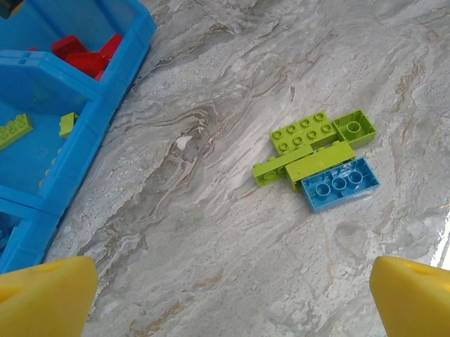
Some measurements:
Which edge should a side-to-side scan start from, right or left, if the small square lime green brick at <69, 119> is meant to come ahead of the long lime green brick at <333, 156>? Left
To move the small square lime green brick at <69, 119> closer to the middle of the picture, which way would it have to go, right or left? Right
